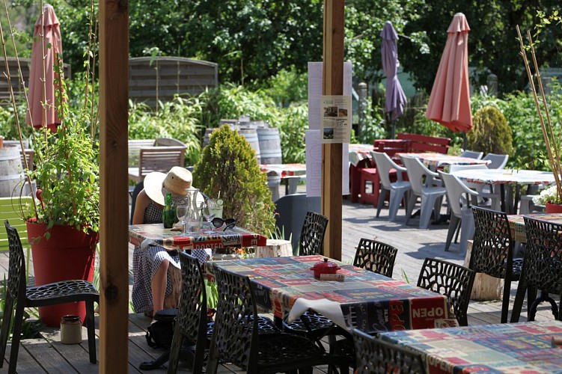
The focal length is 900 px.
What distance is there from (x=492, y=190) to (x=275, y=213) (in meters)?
3.49

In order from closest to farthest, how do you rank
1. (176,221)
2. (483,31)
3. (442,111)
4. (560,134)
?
(176,221) < (560,134) < (442,111) < (483,31)

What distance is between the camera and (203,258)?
6035 millimetres

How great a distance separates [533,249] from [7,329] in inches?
124

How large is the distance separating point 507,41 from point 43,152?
17123 millimetres

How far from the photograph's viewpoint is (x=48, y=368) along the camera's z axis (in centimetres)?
503

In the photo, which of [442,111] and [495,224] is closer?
[495,224]

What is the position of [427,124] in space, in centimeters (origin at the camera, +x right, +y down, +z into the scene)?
(269, -115, 1652)

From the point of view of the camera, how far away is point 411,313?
3865 millimetres

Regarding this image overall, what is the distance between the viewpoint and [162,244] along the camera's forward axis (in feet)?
17.5

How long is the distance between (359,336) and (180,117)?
39.8 feet

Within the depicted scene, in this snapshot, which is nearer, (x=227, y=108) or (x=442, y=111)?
(x=442, y=111)

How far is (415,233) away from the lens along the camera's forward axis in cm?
1017

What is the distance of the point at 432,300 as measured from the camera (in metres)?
3.90

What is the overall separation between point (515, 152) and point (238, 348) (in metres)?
10.9

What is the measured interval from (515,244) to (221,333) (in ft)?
16.7

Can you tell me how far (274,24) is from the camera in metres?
18.6

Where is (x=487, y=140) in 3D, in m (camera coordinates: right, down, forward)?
(3.12, -0.70, 13.60)

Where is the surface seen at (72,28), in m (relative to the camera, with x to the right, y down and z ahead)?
(-4.42, -3.37, 19.06)

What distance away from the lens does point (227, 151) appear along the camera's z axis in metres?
7.02

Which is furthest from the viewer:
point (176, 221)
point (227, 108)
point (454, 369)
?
point (227, 108)

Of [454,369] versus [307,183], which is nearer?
[454,369]

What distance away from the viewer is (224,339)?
3881mm
